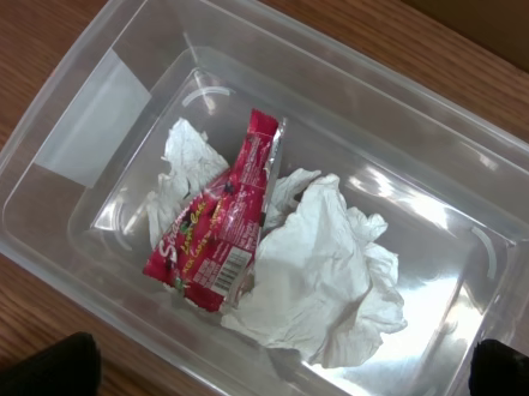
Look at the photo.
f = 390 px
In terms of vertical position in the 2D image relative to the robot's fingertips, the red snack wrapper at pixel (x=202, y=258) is further up.
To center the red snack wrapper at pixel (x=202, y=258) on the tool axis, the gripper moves 5.7 centimetres left and 6.9 centimetres down.
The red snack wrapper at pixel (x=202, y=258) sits 17.8 centimetres from the gripper's fingertips.
